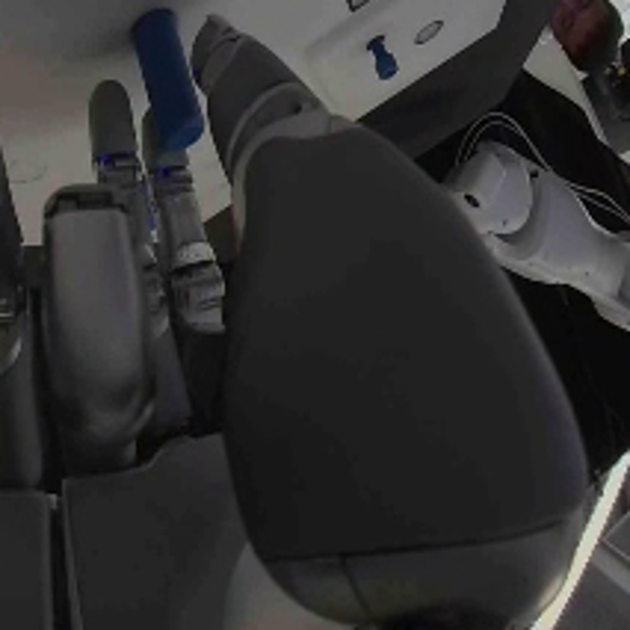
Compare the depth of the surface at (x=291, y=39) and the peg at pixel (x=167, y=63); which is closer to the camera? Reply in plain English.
The peg at pixel (x=167, y=63).
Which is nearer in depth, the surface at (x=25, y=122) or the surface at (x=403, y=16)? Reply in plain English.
Pretty sure it's the surface at (x=25, y=122).
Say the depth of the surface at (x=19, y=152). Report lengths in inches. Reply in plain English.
Maybe 5.1 inches.
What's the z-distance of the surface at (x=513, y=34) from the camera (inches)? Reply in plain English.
Looks like 13.8 inches.
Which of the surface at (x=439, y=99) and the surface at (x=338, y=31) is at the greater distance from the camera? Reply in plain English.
The surface at (x=439, y=99) lies farther out.
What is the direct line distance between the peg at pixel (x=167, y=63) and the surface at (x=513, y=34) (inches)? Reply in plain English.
Somewhere around 15.5 inches.
